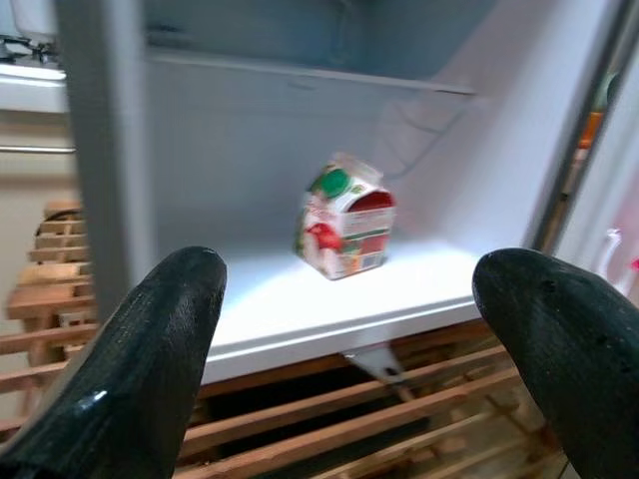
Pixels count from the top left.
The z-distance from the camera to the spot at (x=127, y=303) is 2.7 in.
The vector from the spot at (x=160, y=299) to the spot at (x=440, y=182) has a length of 18.4 in.
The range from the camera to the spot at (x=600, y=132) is 13.6 in.
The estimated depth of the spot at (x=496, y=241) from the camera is 17.7 in.
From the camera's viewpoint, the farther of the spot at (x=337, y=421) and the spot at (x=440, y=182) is the spot at (x=440, y=182).
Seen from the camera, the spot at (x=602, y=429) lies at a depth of 2.6 in.
